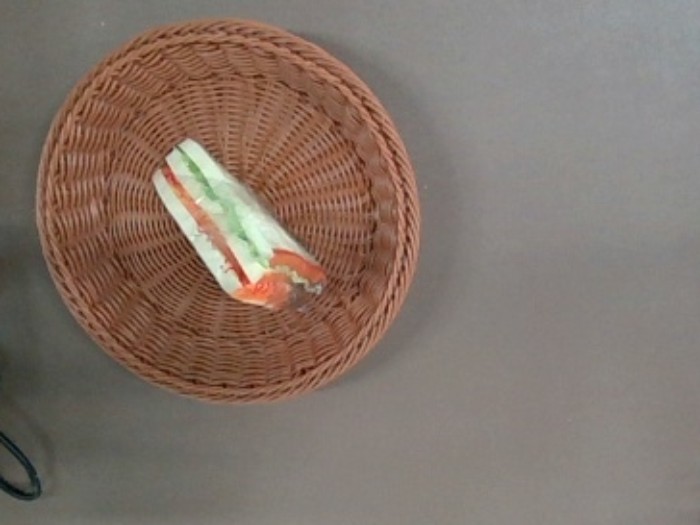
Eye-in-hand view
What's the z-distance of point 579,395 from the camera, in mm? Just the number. 635
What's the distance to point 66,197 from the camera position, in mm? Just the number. 597
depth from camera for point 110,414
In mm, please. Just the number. 674
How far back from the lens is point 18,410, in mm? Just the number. 681
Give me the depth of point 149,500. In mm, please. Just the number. 690
